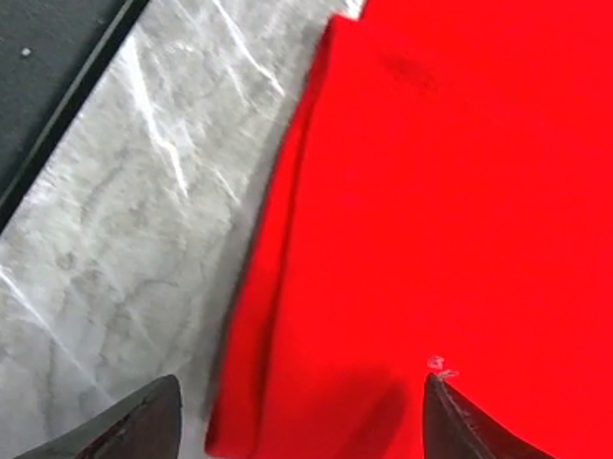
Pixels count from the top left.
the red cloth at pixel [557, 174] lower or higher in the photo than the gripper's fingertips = higher
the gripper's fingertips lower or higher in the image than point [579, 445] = higher
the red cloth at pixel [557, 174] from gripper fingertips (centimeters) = 8.5
